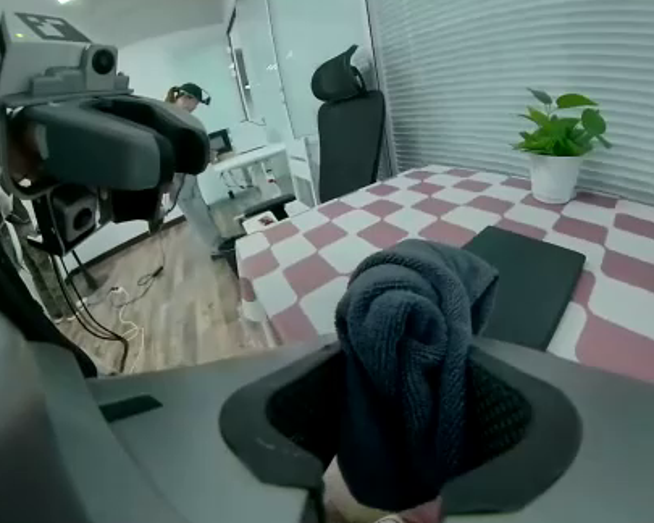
Estimate the distance that separates the small potted plant at (561,146) and the point at (430,330). Don't use digits.
Answer: seventeen inches
Estimate the distance that separates the notebook at (525,275) and the point at (470,226). Don't use digits.
Answer: six inches
Estimate the distance that separates the point at (493,163) and the cloth at (412,349). Don't use digits.
Answer: twenty-six inches
